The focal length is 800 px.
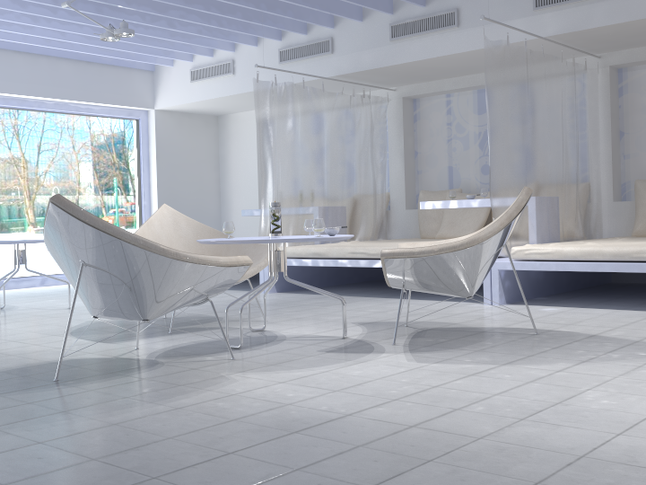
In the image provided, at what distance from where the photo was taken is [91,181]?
10847mm

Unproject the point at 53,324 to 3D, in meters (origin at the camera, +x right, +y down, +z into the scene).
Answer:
(-1.73, 0.53, 5.14)

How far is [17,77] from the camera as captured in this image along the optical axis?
26.8 feet

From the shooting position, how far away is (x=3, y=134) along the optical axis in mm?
9910

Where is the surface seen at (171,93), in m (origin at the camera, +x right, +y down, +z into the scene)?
(-1.76, -1.73, 9.25)

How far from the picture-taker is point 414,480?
188cm

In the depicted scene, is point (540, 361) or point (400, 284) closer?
point (540, 361)

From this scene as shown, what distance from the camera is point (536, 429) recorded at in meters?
2.29

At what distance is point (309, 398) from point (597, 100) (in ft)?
16.7

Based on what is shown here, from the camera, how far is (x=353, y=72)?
24.5ft

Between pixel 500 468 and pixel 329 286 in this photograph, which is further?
pixel 329 286

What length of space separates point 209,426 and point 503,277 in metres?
3.44

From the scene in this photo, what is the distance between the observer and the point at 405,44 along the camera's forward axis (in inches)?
278

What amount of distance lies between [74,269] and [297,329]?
4.94 ft

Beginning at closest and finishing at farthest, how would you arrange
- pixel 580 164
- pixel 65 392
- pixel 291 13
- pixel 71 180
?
pixel 65 392, pixel 580 164, pixel 291 13, pixel 71 180

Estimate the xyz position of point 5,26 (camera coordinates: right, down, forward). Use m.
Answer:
(-2.93, -1.99, 7.31)

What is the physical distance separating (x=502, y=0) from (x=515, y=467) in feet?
17.1

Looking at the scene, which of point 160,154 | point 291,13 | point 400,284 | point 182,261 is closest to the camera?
point 182,261

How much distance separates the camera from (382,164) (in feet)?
26.9

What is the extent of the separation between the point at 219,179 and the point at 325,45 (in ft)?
10.2

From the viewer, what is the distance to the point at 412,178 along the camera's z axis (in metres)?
8.45

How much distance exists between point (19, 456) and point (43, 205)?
8.67 meters

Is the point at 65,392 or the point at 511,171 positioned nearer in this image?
the point at 65,392
